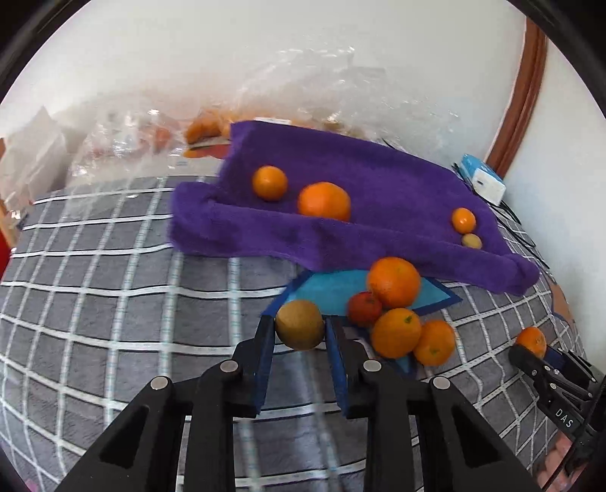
<question>what depth is the surface at [379, 202] at
a. 39 cm b. 16 cm c. 61 cm d. 25 cm</question>
<answer>d. 25 cm</answer>
<question>what depth is the surface at [225, 218] at
a. 15 cm b. 22 cm c. 10 cm</question>
<answer>a. 15 cm</answer>
<question>what depth is the surface at [172, 350] at
a. 8 cm b. 11 cm</question>
<answer>b. 11 cm</answer>
<question>what depth is the surface at [241, 84] at
a. 45 cm b. 29 cm</question>
<answer>b. 29 cm</answer>
<question>what depth is the surface at [142, 187] at
a. 43 cm b. 20 cm c. 9 cm</question>
<answer>b. 20 cm</answer>
